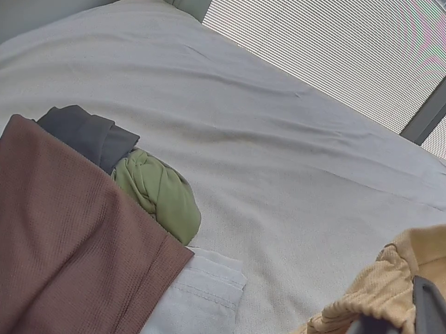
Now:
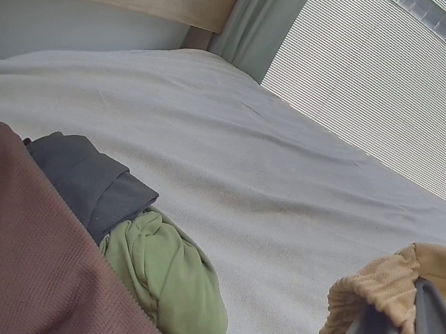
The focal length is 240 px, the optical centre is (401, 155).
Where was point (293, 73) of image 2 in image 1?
[236, 4]
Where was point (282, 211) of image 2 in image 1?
[232, 138]
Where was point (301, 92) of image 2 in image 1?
[245, 22]
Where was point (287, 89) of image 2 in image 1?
[230, 21]
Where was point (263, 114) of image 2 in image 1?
[209, 52]
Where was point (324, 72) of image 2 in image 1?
[267, 1]
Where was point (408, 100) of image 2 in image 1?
[353, 27]
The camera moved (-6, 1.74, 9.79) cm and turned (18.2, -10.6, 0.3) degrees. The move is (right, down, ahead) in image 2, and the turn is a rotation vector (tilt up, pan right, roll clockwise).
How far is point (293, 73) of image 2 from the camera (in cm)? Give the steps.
Match in image 1: (236, 4)
Lens distortion: too large to triangulate
Estimated depth ~ 99.1 cm
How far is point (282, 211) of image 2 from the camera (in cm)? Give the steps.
Match in image 1: (232, 138)
Lens distortion: too large to triangulate
Estimated depth ~ 34.4 cm
